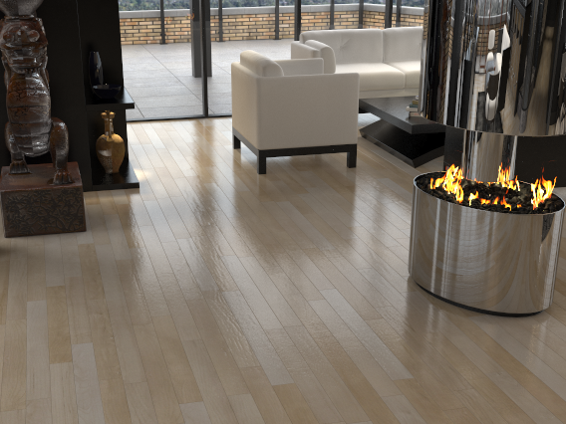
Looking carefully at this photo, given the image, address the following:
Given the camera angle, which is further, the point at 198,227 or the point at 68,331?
the point at 198,227

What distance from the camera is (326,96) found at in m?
6.97

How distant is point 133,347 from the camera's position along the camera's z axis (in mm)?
3967

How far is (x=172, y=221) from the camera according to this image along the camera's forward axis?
583 centimetres

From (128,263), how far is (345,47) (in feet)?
15.6

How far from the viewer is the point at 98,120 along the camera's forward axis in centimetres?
718

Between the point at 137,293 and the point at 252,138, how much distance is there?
2.73 m

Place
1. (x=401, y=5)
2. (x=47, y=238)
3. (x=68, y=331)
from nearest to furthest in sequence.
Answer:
(x=68, y=331), (x=47, y=238), (x=401, y=5)

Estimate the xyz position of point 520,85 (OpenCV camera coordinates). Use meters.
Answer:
(1.04, -0.55, 3.99)

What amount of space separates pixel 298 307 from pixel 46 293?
135cm

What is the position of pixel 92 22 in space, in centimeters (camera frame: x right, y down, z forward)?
(-149, -146, 697)

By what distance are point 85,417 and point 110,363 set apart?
1.55ft

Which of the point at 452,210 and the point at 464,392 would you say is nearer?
the point at 464,392

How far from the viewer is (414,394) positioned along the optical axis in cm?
356

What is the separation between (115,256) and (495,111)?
2343mm

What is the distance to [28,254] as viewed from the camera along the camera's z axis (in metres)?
5.20

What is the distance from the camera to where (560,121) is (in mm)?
4037

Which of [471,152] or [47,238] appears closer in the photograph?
[471,152]

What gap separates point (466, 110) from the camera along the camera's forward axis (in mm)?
4164

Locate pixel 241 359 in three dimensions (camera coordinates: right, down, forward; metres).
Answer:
(-0.18, 0.66, 3.86)

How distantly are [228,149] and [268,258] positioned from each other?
9.39 feet

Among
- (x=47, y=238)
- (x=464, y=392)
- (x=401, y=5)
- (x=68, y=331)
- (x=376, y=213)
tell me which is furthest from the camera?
(x=401, y=5)

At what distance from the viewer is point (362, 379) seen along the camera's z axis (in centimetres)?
368
